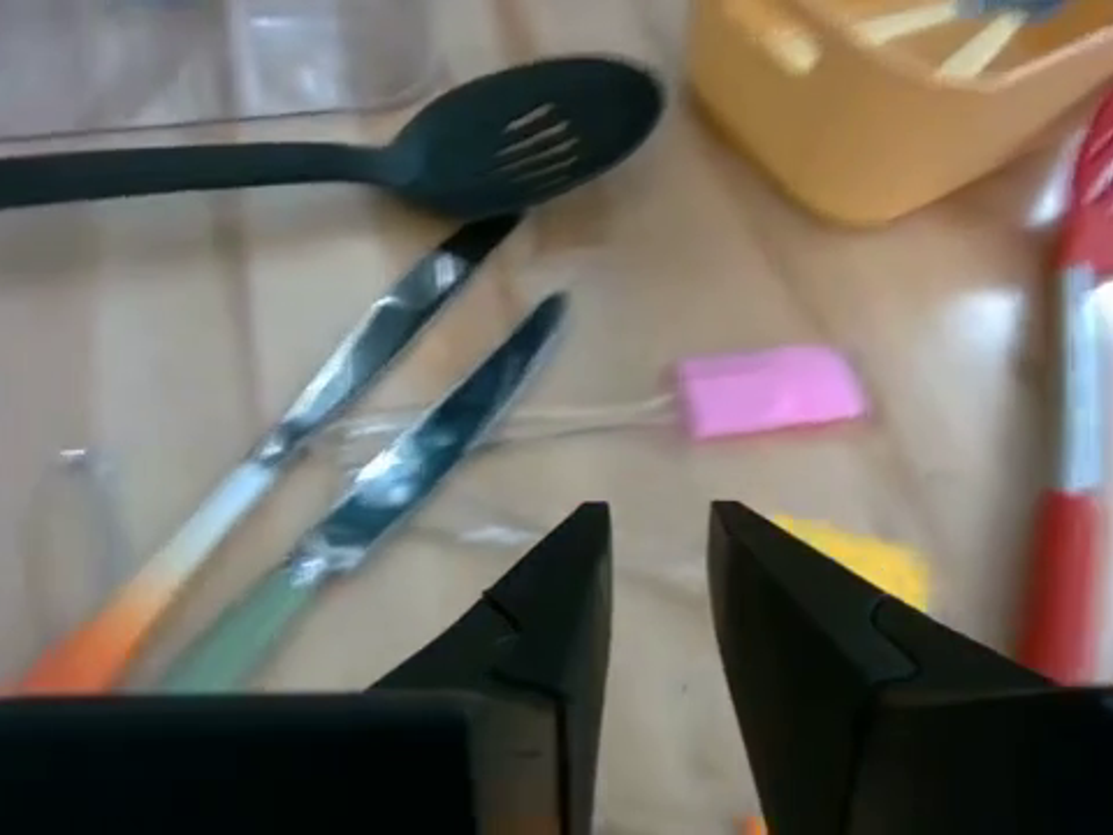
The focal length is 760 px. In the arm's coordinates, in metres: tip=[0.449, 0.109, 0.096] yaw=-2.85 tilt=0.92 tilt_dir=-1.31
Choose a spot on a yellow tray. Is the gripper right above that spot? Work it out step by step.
Yellow tray: at (873, 135)
Spot straight below the gripper: (629, 701)
Offset right in the picture ≈ 0.081 m
Offset up in the picture ≈ 0.172 m
Picture right, in the arm's axes = (cos(yaw), sin(yaw)) = (cos(-2.85), sin(-2.85)) = (-0.958, -0.287)
Picture up, in the arm's axes = (-sin(yaw), cos(yaw)) = (0.287, -0.958)
Move = offset right × picture right + offset up × picture up = 0.081 × (-0.958, -0.287) + 0.172 × (0.287, -0.958) = (-0.028, -0.188) m
Target = tip + move = (0.449, 0.109) + (-0.028, -0.188) = (0.421, -0.079) m
Length of the move = √((-0.028)² + (-0.188)²) = 0.190 m
Lined up (within 0.02 m)? 0.190 ≥ 0.02, so no
